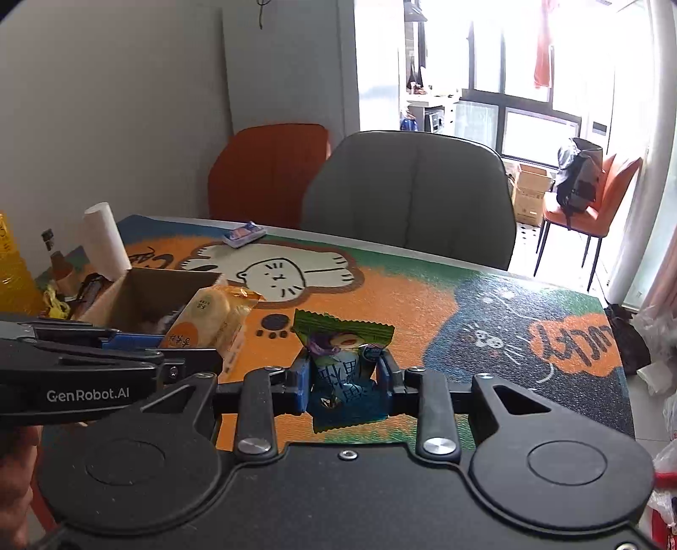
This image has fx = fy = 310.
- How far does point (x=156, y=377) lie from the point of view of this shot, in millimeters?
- about 99 mm
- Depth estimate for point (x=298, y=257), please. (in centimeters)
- about 51.8 cm
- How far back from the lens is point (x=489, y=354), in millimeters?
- about 329 mm
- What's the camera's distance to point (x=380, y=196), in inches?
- about 27.2 in
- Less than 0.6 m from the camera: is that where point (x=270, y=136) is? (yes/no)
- no
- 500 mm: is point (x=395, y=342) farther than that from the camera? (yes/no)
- no
